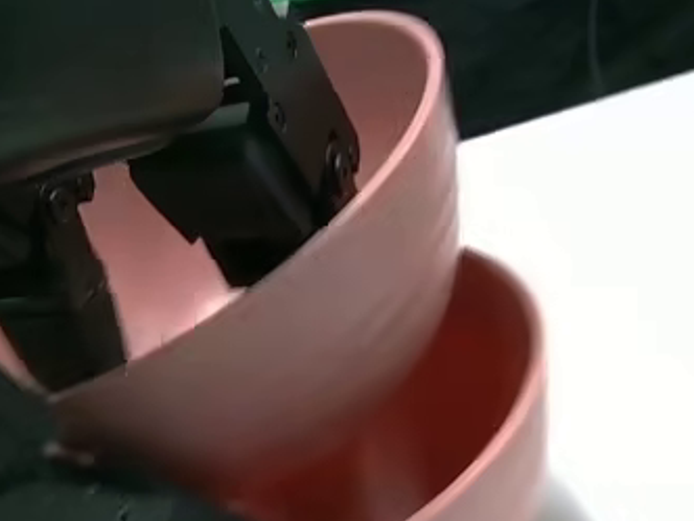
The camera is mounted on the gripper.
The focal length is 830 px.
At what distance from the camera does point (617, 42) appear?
90.2 cm
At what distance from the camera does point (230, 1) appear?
11.2 cm
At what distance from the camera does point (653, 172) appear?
41.4 cm
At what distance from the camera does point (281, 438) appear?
12.8 cm
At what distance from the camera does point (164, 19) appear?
8.5 cm
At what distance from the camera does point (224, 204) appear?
12.9 cm
